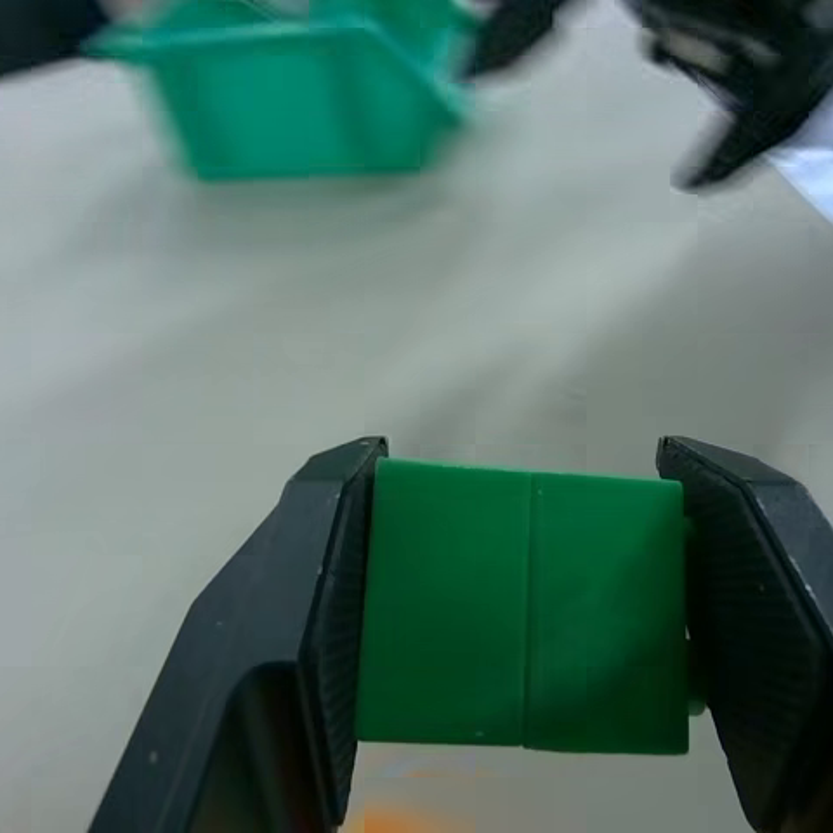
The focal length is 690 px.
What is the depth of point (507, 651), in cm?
8.0
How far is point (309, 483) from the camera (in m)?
0.08
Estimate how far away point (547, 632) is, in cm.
8.0
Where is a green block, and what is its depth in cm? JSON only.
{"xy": [523, 606], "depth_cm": 8.1}
